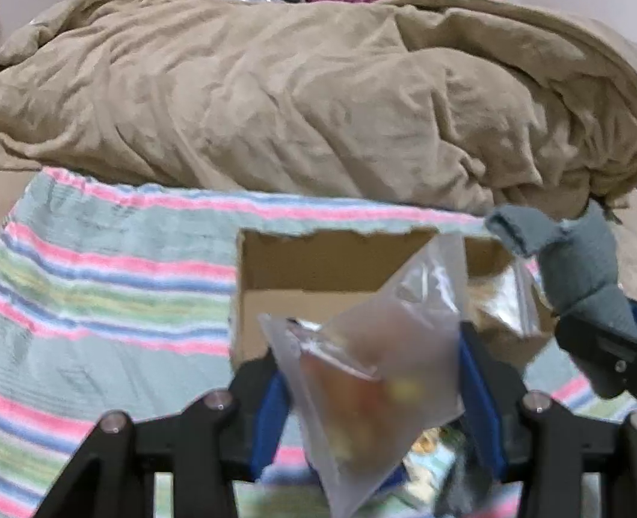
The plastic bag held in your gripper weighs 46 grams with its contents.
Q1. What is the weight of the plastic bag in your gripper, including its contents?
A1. 46 grams

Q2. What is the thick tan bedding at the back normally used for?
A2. It is normally used to keep someone warm in bed.

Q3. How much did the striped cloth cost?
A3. Can't tell from the photo

Q4. How far away does the open cardboard box at (317, 272) sit from the point where this was shot? Reply in plain English.
A4. The open cardboard box at (317, 272) is at a depth of 0.330 metres.

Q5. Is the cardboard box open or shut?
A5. Open

